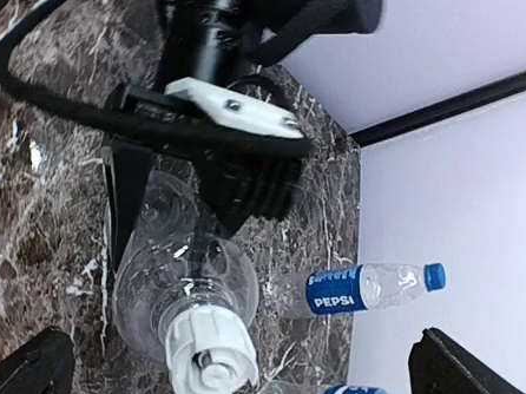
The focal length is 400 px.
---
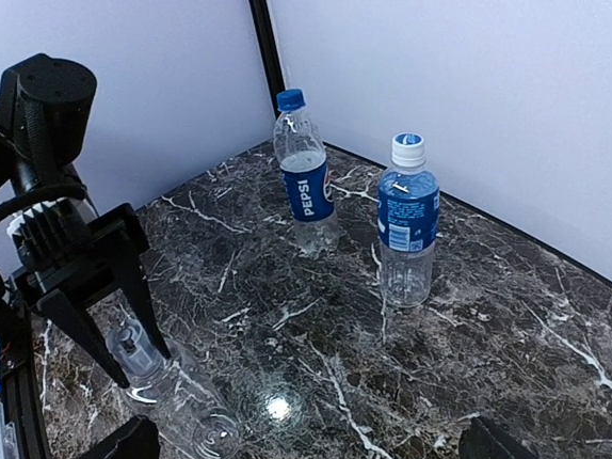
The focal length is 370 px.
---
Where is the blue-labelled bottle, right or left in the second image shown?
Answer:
right
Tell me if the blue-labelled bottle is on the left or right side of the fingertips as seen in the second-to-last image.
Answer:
right
